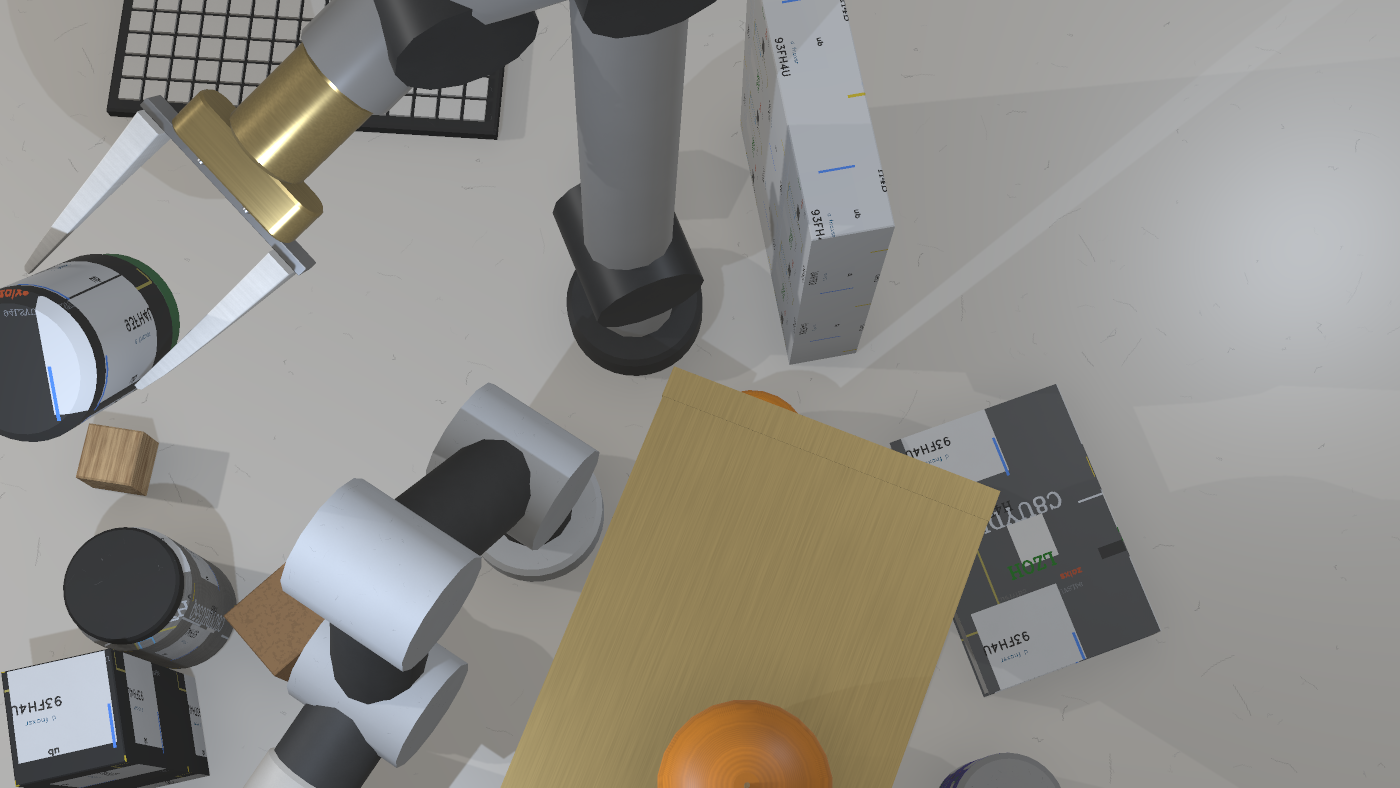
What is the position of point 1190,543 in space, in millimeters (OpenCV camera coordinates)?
(358, 109, 1316)

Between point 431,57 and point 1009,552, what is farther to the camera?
point 1009,552

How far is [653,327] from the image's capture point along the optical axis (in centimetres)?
130.9

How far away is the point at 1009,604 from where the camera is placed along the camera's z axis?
1.28 metres

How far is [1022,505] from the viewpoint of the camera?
1.30 metres

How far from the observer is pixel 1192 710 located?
4.220 feet

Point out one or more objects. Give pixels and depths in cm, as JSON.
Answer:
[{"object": "jar", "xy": [79, 341], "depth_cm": 92.5}]

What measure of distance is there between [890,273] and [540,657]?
1.274 feet

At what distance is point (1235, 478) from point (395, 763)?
2.113 feet

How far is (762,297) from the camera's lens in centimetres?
136.3

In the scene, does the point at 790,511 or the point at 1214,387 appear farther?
the point at 1214,387

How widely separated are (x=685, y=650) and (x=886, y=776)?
0.12m

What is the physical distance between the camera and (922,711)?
50.63 inches

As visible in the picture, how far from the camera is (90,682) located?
3.612 ft

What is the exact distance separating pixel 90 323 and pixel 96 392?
0.118 feet

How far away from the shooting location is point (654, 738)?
887mm

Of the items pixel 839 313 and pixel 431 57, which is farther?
pixel 839 313

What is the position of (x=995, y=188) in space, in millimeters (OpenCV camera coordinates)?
(227, -158, 1384)
